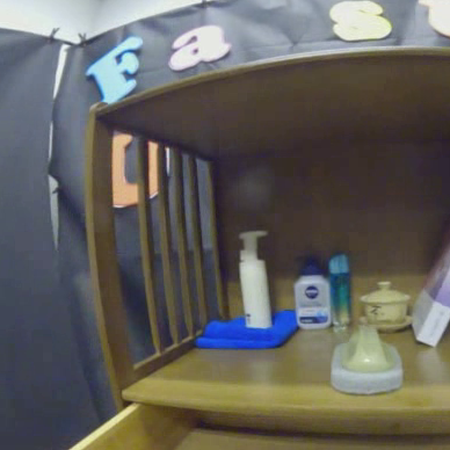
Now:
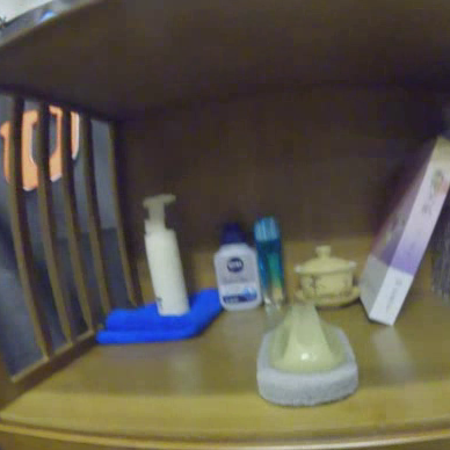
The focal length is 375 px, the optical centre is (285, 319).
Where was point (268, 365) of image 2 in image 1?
[339, 366]
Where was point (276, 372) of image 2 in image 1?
[345, 371]
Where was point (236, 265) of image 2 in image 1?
[312, 292]
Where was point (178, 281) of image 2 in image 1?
[264, 302]
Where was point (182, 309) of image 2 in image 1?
[266, 324]
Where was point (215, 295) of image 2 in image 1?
[293, 315]
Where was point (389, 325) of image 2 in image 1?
[432, 346]
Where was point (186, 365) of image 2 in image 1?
[269, 368]
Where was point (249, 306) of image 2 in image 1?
[321, 326]
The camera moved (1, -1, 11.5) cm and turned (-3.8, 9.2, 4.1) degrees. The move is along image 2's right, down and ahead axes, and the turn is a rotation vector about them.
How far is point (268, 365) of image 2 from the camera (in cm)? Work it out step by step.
Match in image 1: (339, 366)
Lens distortion: too large to triangulate
Estimated depth ≈ 26.5 cm
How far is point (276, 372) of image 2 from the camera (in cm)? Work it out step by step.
Match in image 1: (345, 371)
Lens distortion: too large to triangulate
Estimated depth ≈ 25.5 cm
